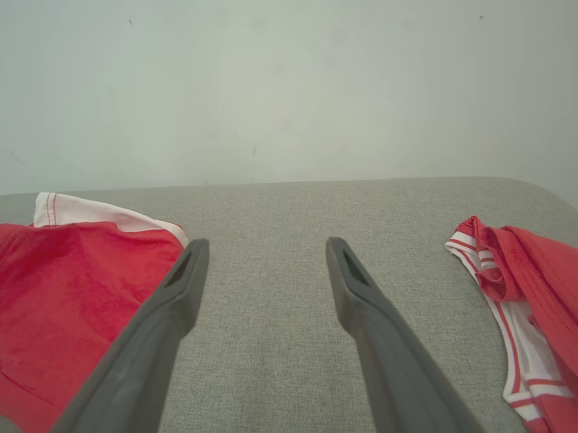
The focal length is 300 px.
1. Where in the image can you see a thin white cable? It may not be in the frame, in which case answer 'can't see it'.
can't see it
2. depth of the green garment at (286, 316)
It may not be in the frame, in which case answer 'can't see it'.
can't see it
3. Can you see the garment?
Yes
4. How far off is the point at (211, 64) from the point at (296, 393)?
Roughly 0.492 m
